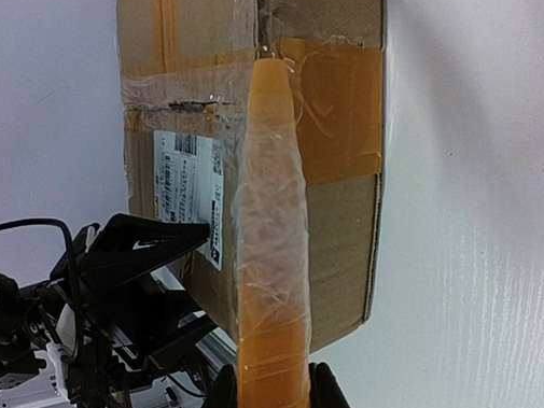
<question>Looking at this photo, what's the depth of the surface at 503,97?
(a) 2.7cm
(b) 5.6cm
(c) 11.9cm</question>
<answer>c</answer>
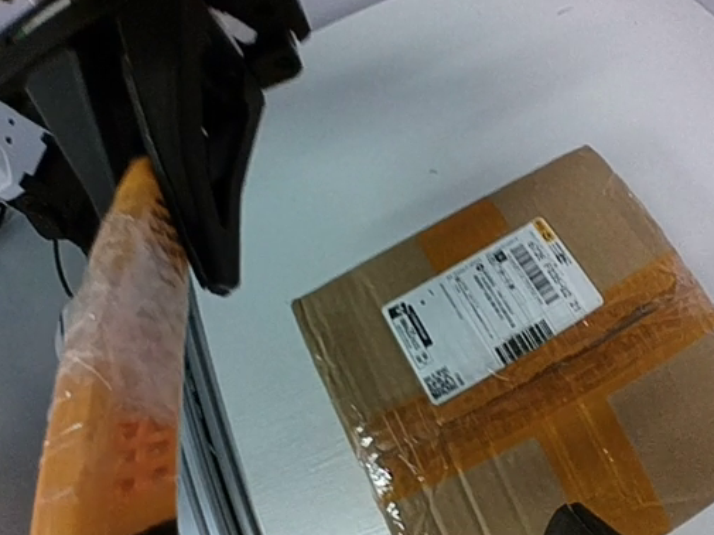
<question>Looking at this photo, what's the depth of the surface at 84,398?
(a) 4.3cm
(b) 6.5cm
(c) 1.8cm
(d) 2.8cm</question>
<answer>b</answer>
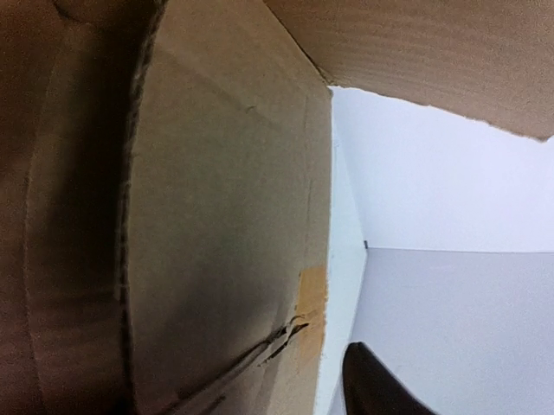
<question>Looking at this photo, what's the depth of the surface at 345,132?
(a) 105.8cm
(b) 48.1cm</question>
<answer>b</answer>
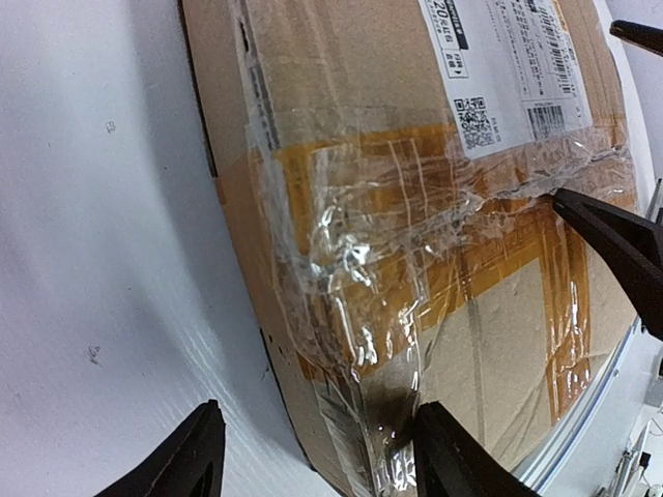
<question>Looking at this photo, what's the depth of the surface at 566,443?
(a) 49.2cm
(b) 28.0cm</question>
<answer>b</answer>
